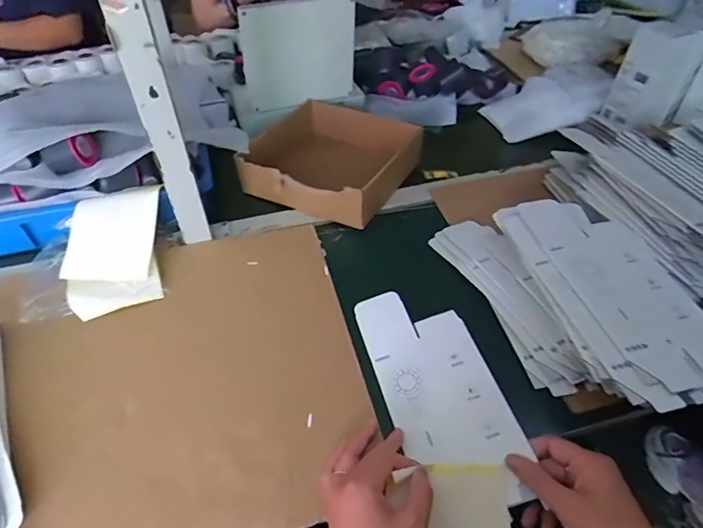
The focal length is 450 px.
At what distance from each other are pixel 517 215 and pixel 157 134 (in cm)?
47.8

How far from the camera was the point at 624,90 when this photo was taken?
0.81 meters

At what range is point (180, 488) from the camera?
0.44 meters

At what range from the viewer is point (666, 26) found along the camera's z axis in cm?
72.8

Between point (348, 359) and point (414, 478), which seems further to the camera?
point (348, 359)

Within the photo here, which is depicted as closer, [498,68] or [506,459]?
[506,459]

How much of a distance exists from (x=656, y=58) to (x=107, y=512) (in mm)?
966

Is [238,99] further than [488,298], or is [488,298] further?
[238,99]

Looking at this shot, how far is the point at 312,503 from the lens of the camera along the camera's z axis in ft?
1.43

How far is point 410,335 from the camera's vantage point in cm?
55.3

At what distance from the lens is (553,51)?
101.6 centimetres

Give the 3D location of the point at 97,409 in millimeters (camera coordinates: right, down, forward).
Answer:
(-285, 162, 485)

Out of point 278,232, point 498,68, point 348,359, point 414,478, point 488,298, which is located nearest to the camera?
point 414,478

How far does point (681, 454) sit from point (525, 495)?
973 millimetres

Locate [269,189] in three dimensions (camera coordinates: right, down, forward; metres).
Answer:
(-0.133, -0.119, 0.711)

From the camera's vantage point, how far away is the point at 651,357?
46.9cm

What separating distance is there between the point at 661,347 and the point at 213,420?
474 millimetres

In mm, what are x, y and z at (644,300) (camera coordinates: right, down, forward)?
(326, 40, 519)

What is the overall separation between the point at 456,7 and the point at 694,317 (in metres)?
0.97

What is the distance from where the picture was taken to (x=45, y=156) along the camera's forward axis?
2.041ft

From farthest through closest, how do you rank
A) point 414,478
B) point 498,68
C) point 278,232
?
1. point 498,68
2. point 278,232
3. point 414,478

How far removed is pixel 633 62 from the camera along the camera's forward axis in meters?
0.76

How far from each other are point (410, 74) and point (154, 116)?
66.0cm
